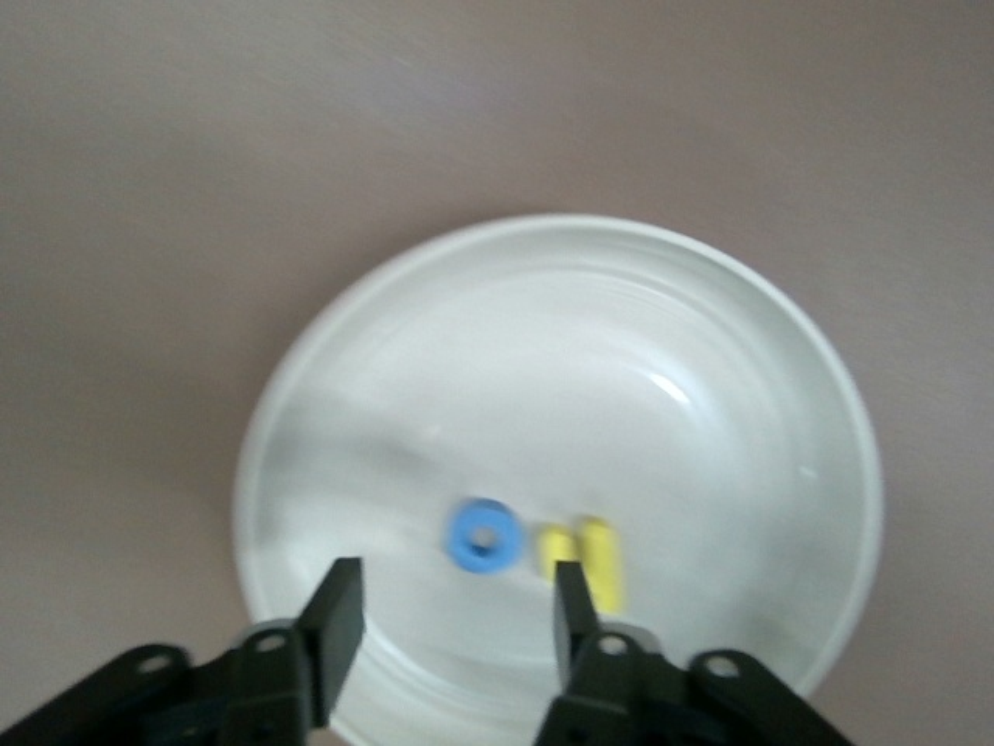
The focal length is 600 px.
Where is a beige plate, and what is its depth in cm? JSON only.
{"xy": [559, 313], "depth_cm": 19.0}
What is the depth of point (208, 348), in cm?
19.8
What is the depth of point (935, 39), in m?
0.185
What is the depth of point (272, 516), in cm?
18.9
